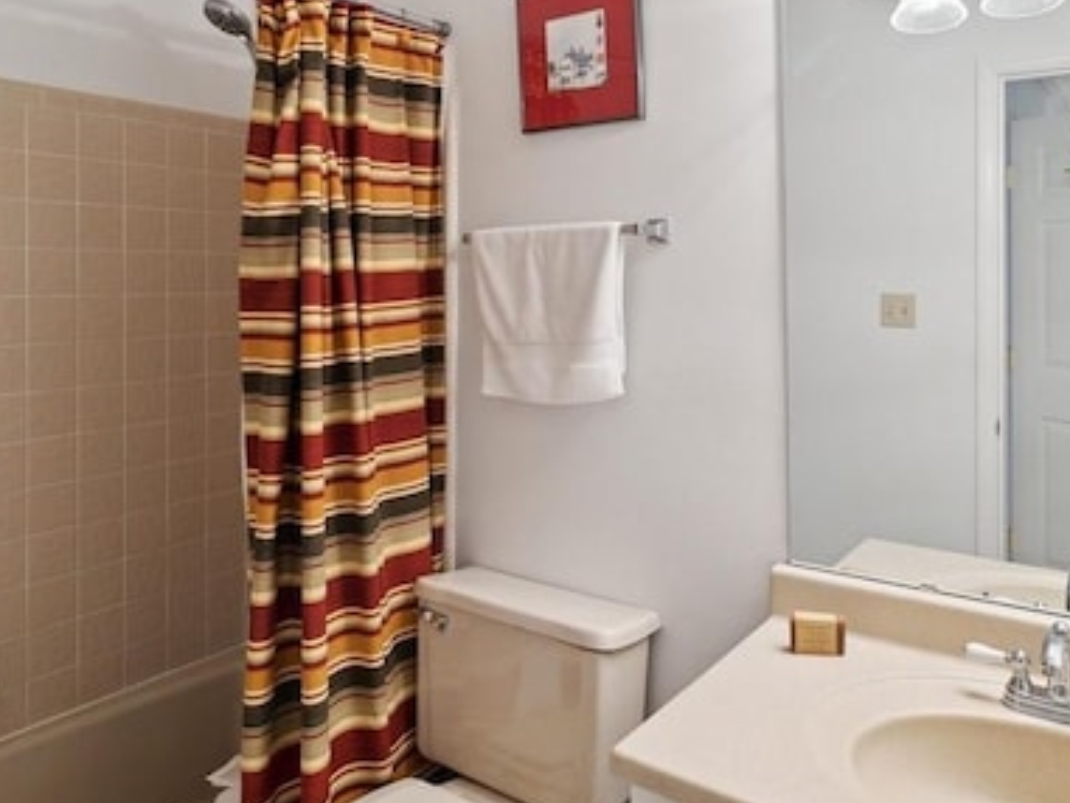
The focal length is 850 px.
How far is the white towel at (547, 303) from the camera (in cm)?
161.7
